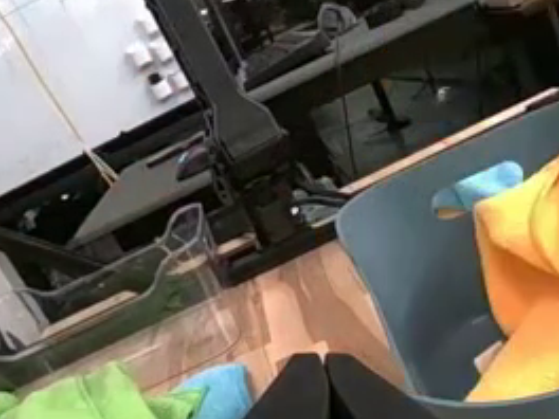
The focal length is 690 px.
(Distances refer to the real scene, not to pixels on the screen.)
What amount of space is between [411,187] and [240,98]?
31.0cm

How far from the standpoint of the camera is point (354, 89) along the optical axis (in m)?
1.132

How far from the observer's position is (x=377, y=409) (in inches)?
3.22

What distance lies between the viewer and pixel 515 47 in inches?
110.91

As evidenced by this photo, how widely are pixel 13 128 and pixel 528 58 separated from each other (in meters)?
2.413

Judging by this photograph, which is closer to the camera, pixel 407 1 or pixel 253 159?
pixel 253 159

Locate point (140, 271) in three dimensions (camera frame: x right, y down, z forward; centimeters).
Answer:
(-15.5, 7.1, 76.4)

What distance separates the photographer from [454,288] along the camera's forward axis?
468 millimetres

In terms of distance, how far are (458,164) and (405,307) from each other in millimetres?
100

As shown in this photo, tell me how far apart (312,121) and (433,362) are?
0.736 m

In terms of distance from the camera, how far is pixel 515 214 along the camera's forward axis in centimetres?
39.6

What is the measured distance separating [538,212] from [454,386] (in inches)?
4.66

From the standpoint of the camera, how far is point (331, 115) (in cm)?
116.5

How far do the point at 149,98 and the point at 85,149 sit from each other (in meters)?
0.434

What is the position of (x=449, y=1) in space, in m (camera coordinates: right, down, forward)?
(0.289, -0.351, 1.202)

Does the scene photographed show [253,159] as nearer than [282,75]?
Yes

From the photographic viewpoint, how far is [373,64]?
3.707 feet

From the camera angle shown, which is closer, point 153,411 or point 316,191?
point 153,411

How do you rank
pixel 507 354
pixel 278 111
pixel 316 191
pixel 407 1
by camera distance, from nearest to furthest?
1. pixel 507 354
2. pixel 316 191
3. pixel 278 111
4. pixel 407 1

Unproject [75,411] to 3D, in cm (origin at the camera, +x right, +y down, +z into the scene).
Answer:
(-14.3, 14.2, 46.8)

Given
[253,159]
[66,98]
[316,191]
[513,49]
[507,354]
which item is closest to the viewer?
[507,354]

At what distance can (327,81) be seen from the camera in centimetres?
112.3

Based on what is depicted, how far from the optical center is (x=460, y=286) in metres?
0.468
